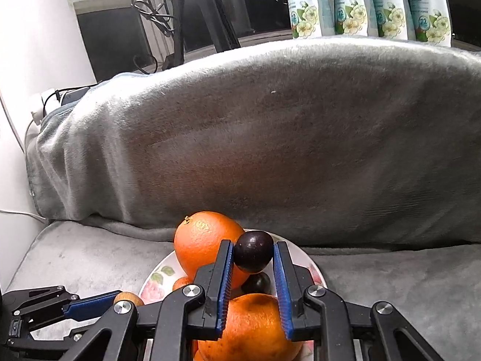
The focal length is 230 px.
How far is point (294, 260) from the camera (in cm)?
19.2
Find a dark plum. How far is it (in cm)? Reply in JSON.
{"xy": [254, 251], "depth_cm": 11.4}
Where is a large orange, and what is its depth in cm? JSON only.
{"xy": [201, 245], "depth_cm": 16.4}
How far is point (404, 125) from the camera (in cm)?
12.5
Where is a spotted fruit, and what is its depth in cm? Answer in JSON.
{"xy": [249, 340], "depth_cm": 10.5}
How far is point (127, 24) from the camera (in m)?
0.641
